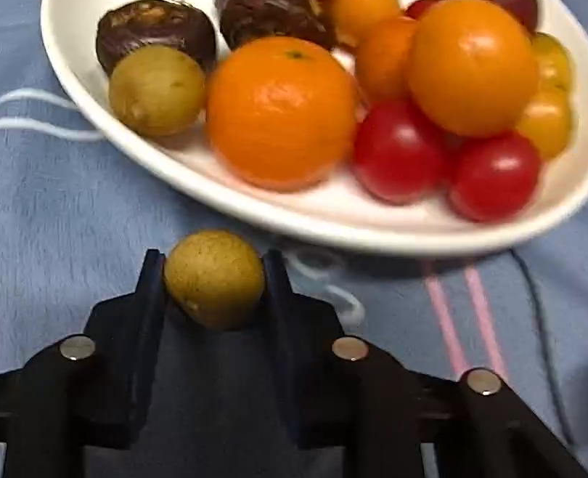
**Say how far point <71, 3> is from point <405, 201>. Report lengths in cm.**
14.2 cm.

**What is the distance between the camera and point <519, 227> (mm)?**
112 mm.

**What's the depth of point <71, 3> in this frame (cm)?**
13.8 cm.

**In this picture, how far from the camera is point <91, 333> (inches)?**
3.4 in.

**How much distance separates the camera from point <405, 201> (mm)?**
136 mm.

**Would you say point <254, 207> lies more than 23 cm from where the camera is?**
Nope.

